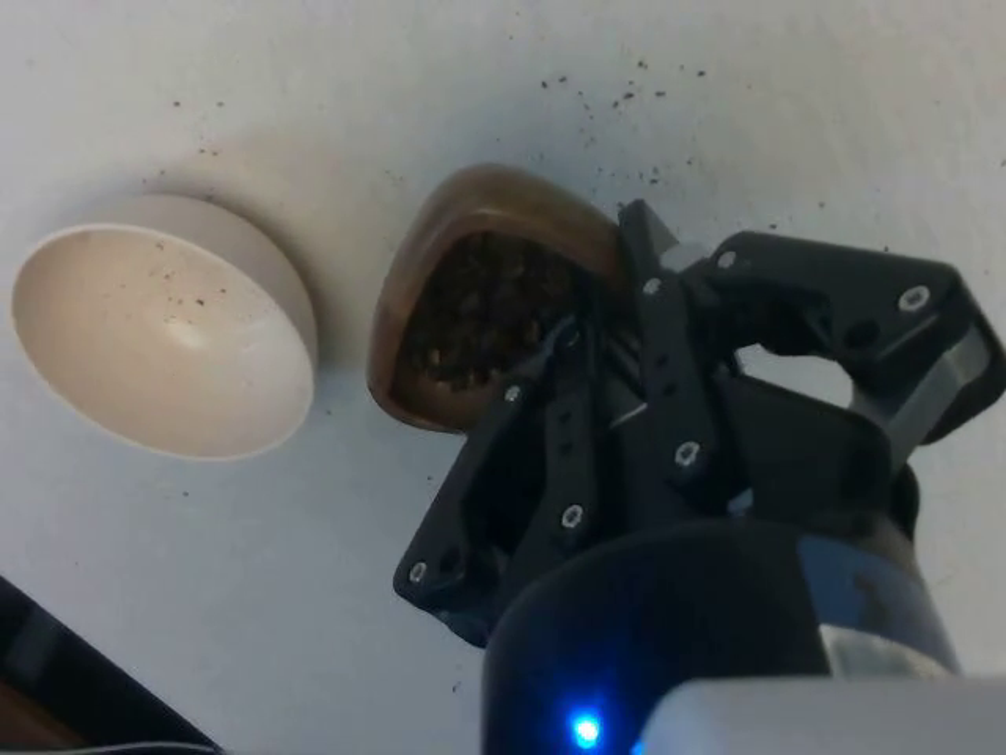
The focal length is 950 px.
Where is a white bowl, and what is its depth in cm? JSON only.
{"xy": [159, 331], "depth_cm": 42.9}
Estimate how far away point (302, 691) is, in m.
0.660
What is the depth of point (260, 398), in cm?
41.7
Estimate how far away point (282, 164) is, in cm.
37.3
